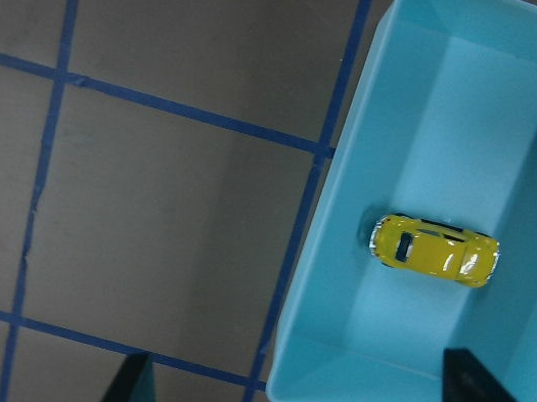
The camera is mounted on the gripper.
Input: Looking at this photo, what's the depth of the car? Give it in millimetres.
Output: 400 millimeters.
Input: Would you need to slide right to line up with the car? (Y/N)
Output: Y.
